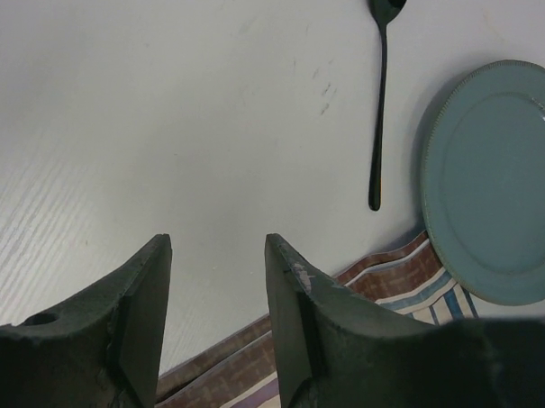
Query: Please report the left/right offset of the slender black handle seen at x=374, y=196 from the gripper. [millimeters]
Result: 128 millimeters right
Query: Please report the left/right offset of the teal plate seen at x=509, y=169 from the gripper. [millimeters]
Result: 272 millimeters right
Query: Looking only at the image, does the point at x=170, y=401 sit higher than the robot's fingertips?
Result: no
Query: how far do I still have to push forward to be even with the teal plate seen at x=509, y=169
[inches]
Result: around 6.4 inches
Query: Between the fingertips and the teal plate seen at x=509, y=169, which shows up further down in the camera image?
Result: the fingertips
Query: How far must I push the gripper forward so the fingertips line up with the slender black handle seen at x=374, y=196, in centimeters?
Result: around 12.0 centimeters
